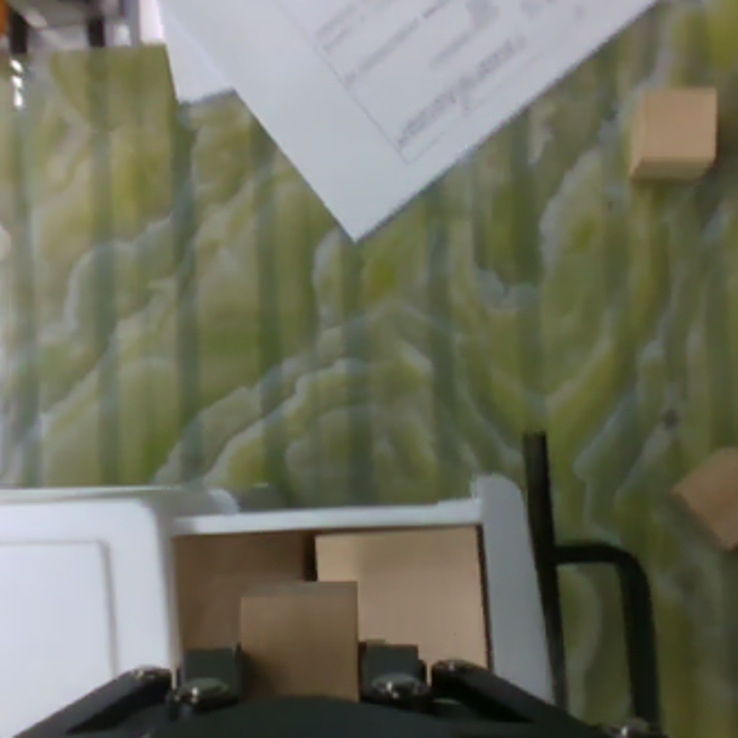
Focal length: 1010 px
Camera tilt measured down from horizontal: 85°
